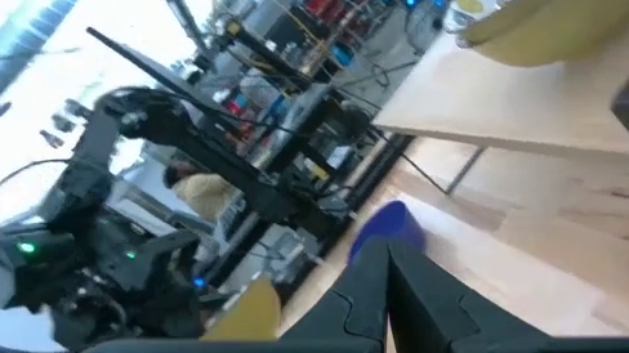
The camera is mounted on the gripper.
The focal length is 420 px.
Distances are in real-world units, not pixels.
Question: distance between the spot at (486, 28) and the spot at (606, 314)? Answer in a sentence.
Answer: The distance from the spot at (486, 28) to the spot at (606, 314) is 22.2 centimetres.

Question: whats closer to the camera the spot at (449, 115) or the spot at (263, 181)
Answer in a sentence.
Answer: Checking the spot at (449, 115) against the spot at (263, 181), the one with less depth is the spot at (449, 115).

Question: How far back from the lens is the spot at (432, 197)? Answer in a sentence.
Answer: From the lens, the spot at (432, 197) is about 60.1 centimetres away.

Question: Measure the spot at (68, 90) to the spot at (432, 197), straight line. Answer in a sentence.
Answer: A string stretched from the spot at (68, 90) to the spot at (432, 197) would measure 378.3 centimetres.

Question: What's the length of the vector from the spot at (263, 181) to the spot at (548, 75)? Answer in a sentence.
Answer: A straight line from the spot at (263, 181) to the spot at (548, 75) would be 57.4 centimetres long.

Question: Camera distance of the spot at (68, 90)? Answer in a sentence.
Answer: From the viewpoint of this photo, the spot at (68, 90) is 358.8 centimetres away.

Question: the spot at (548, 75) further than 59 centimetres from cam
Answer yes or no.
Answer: no

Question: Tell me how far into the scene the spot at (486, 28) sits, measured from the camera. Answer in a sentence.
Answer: Relative to the camera, the spot at (486, 28) sits at a depth of 21.1 centimetres.

